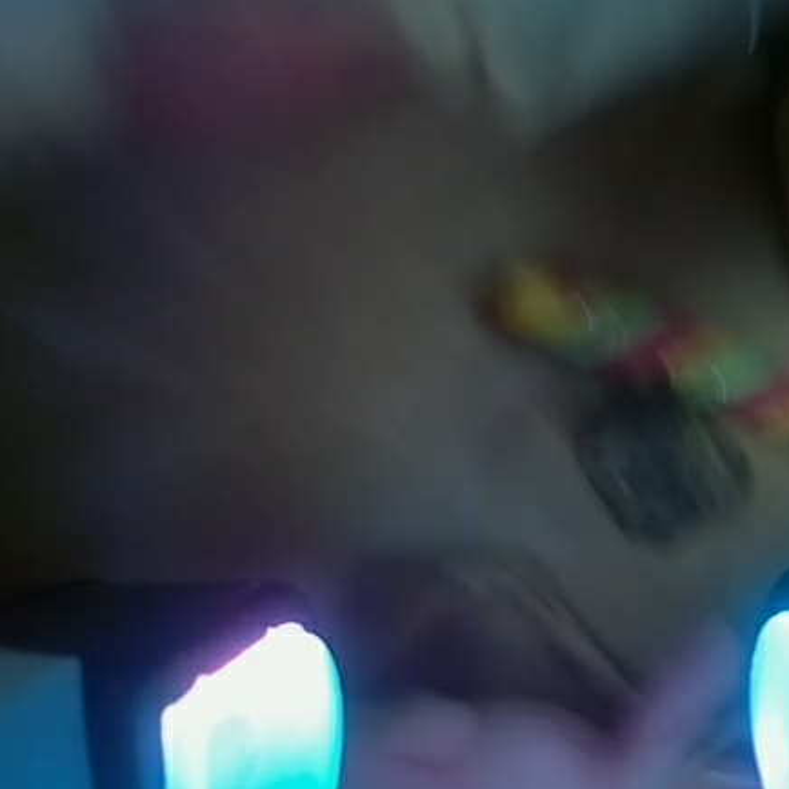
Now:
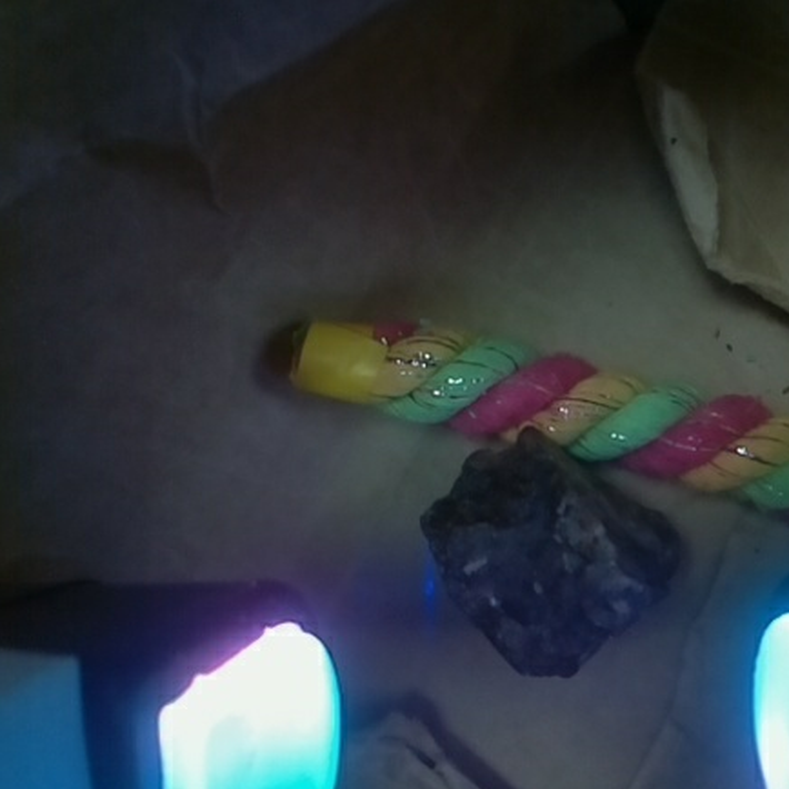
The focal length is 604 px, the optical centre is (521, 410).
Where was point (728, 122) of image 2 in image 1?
out of view
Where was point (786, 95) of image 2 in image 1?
out of view
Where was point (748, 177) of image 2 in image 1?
out of view
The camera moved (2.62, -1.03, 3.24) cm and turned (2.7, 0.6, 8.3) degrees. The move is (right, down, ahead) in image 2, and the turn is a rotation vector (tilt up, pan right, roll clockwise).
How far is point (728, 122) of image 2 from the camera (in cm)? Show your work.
In image 1: out of view, so can't triangulate
Estimated depth ≈ 12.6 cm
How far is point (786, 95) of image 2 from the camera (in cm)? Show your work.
In image 1: out of view, so can't triangulate
Estimated depth ≈ 12.8 cm
